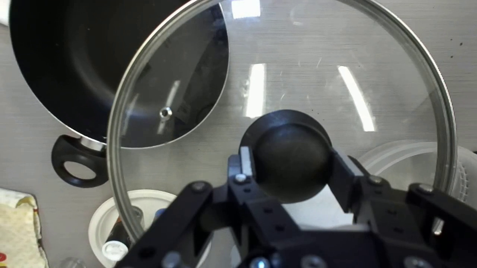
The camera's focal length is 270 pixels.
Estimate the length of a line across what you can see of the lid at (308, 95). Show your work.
Physical size ≈ 24.2 cm
Endpoints: (108, 128), (440, 75)
Size in the image = √((440 − 108)² + (128 − 75)²) = 336 px
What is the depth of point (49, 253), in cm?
53.6
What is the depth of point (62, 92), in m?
0.375
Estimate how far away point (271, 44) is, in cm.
41.4
